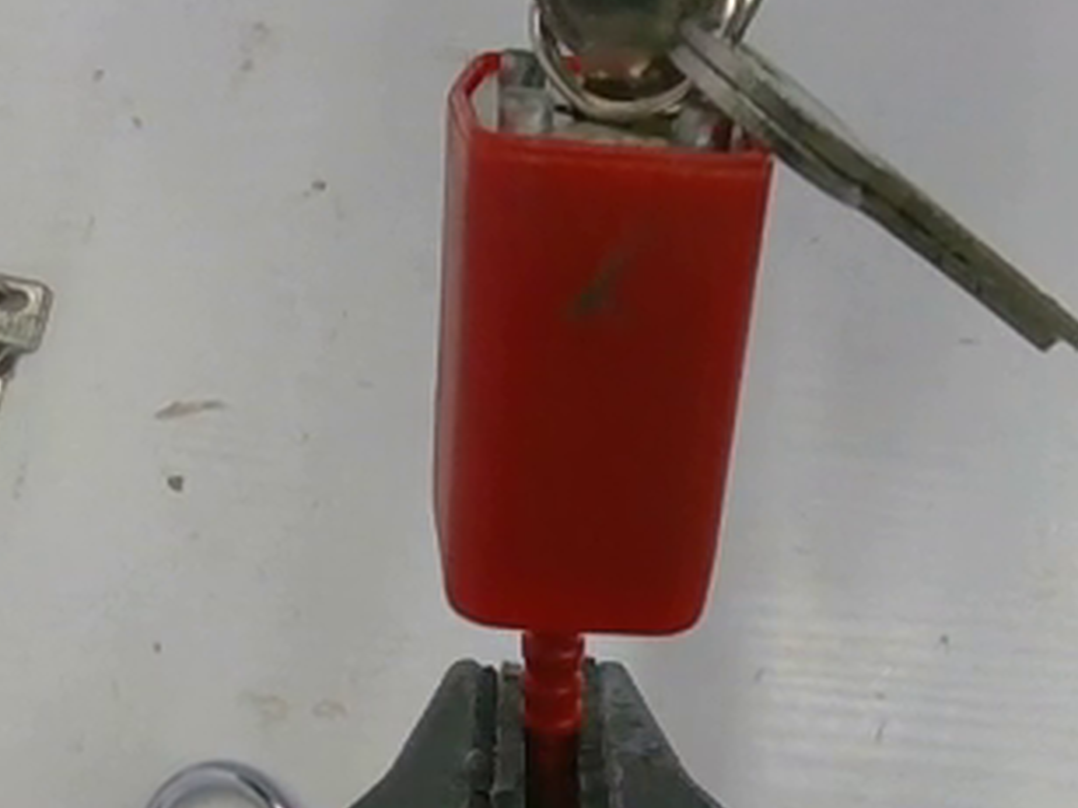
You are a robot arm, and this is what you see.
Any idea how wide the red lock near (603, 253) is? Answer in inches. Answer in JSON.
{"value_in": 0.7}
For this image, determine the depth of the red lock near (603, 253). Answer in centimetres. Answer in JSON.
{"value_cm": 7.7}
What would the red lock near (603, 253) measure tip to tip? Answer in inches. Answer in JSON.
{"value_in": 1.2}
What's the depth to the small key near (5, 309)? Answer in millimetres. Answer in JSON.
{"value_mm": 305}
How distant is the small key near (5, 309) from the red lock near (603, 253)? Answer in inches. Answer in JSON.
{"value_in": 10.3}
